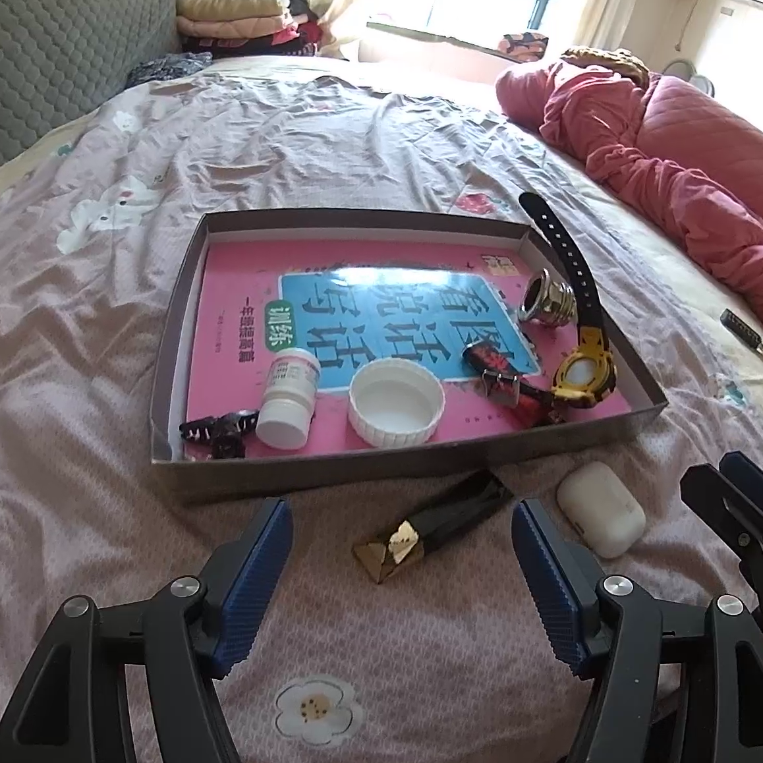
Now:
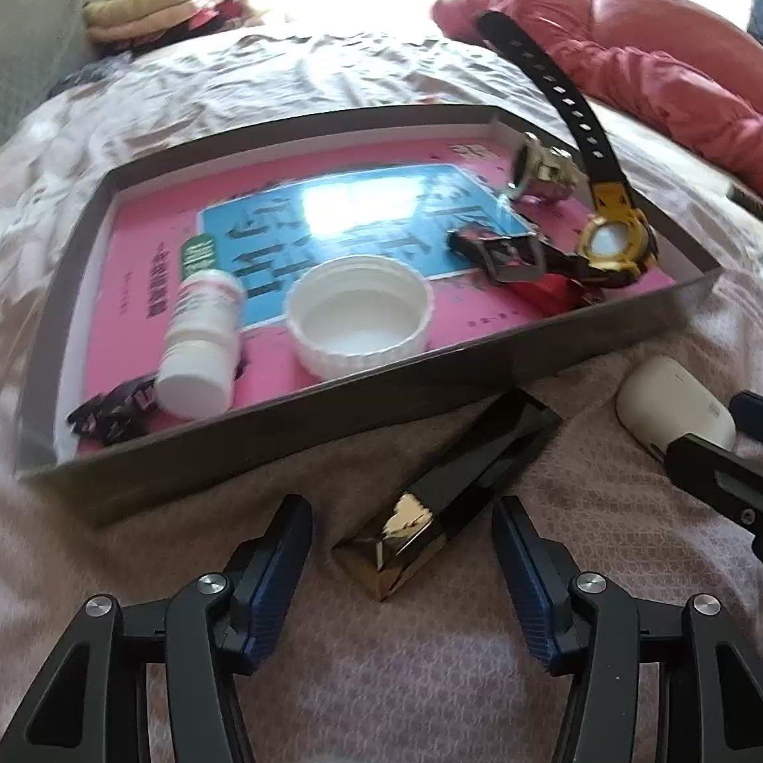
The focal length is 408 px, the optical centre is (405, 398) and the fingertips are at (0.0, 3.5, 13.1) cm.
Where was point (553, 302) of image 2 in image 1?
[526, 414]
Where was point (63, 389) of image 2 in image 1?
[173, 401]
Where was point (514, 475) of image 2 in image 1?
[474, 524]
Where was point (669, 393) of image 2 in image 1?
[594, 491]
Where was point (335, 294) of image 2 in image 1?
[380, 380]
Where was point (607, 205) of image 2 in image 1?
[587, 343]
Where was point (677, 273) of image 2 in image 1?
[631, 401]
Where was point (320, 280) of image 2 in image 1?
[372, 371]
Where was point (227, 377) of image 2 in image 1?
[306, 427]
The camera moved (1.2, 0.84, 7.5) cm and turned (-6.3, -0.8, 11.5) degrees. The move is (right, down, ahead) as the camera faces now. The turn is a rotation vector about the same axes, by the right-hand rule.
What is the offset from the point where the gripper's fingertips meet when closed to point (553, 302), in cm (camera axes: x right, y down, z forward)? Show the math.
Same point in image 1: (526, 414)
Lens distortion: too large to triangulate
Depth ≈ 15.4 cm
Right of the camera ≈ 6.0 cm
Down from the camera ≈ -3.9 cm
From the fingertips = (right, down, depth) − fingertips = (6.0, -3.9, 15.4) − (0.0, 3.5, 13.1) = (6.0, -7.4, 2.3) cm
Between the fingers? no
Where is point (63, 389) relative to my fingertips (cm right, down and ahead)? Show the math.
Same point in image 1: (173, 401)
Lens distortion: too large to triangulate
Depth ≈ 11.3 cm
Right of the camera ≈ -12.9 cm
Down from the camera ≈ -0.4 cm
From the fingertips = (right, down, depth) − fingertips = (-12.9, -0.4, 11.3) − (0.0, 3.5, 13.1) = (-12.9, -3.9, -1.8) cm
Between the fingers? no
